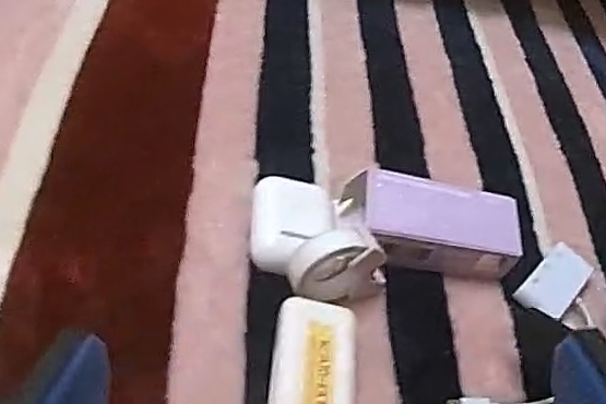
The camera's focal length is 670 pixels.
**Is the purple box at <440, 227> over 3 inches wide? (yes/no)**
no

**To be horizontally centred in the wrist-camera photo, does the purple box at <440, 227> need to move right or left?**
left

